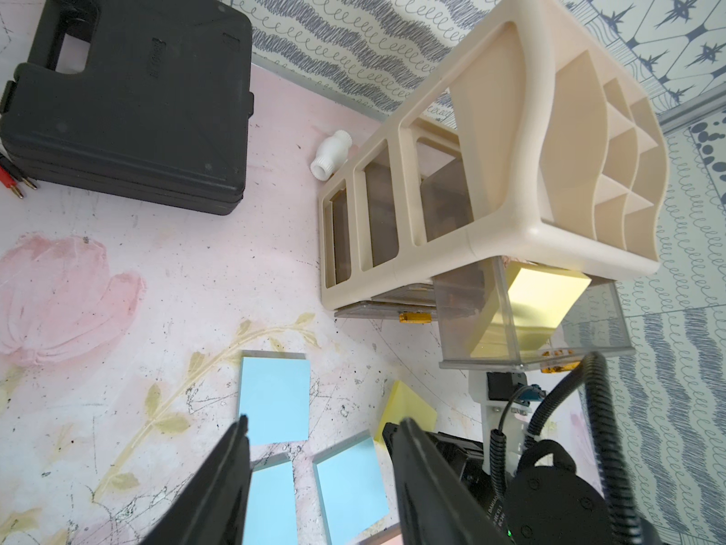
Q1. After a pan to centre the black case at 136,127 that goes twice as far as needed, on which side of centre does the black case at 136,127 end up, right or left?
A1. right

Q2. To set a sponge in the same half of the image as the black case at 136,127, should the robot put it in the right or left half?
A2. left

